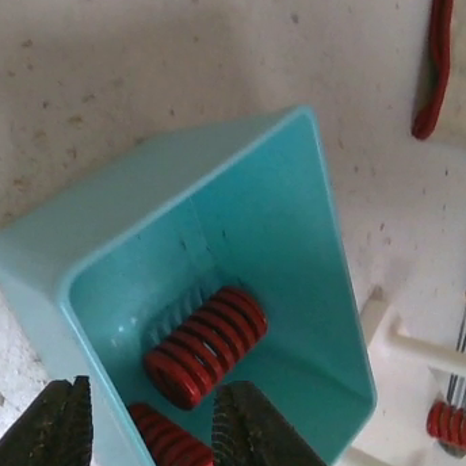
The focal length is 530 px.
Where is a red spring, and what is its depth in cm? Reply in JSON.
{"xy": [202, 350], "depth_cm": 22.0}
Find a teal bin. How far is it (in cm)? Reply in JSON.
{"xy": [207, 207], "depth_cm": 23.4}
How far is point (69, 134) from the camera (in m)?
0.200
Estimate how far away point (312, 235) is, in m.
0.200
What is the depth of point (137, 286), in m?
0.226
